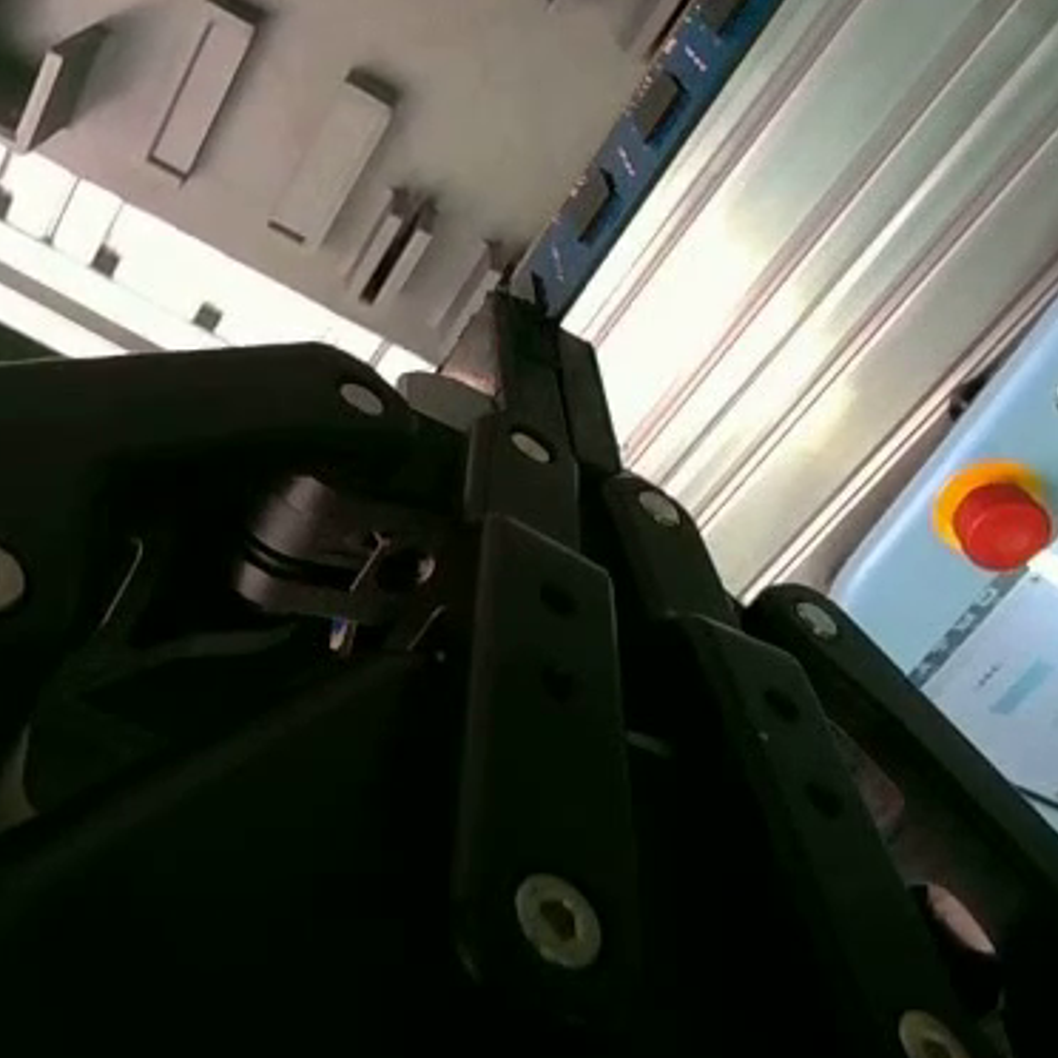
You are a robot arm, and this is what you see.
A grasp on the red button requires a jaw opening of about 0.027 m.
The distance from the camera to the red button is 0.369 m.
